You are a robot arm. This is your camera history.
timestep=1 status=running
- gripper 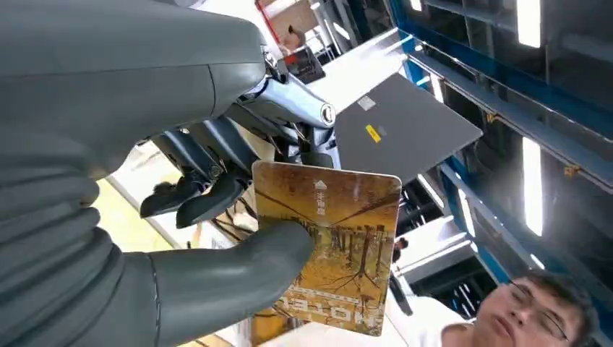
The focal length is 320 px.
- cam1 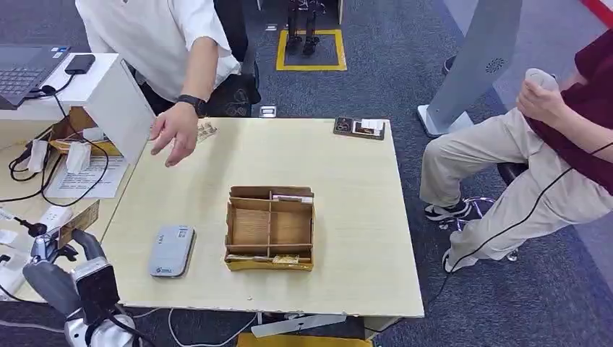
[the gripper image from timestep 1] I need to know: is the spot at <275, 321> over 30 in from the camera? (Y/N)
N.

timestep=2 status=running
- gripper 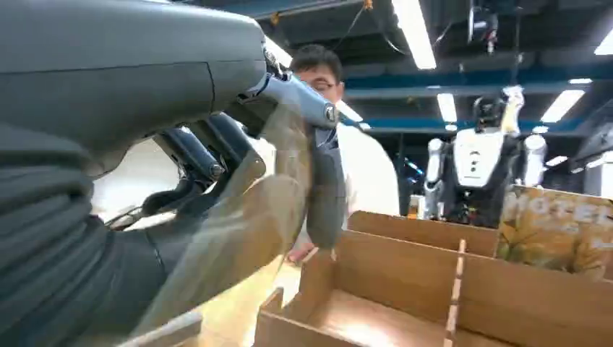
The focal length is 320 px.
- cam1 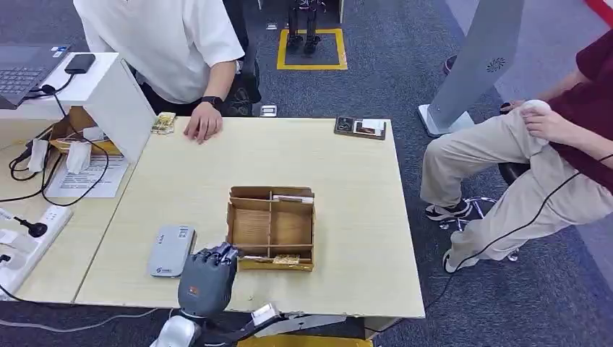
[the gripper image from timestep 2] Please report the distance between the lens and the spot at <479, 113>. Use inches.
81.9 in.

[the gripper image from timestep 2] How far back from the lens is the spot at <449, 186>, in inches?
82.2 in.

